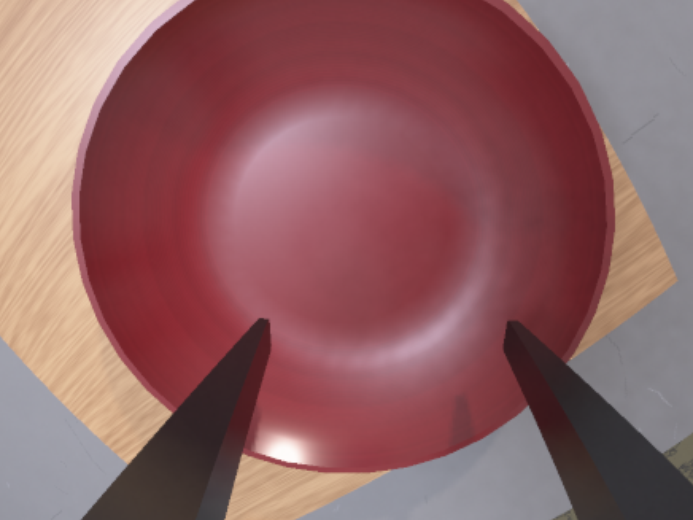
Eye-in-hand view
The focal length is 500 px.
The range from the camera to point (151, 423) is 208 mm.
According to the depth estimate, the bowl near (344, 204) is 167 mm from the camera.
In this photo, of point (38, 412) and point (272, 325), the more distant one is point (38, 412).
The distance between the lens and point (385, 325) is 181 mm.
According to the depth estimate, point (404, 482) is 213 mm from the camera.
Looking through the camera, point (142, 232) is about 161 mm away.
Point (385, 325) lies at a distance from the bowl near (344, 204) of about 48 mm.
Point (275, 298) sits 179 mm from the camera.
